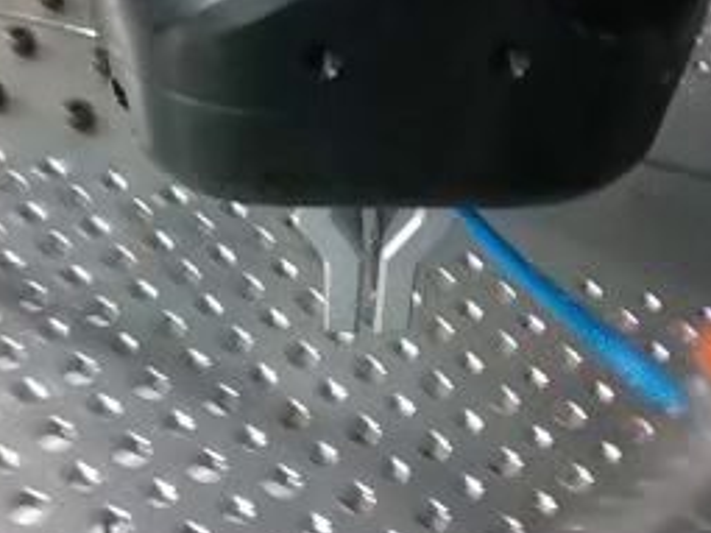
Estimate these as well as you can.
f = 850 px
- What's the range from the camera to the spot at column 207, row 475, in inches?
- 8.6in
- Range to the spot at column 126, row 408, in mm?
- 224mm
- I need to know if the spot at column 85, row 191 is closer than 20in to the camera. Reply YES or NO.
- YES
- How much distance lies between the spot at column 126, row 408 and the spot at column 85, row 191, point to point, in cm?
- 7.9cm
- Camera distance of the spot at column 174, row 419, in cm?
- 22.5cm
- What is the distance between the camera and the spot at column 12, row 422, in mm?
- 215mm
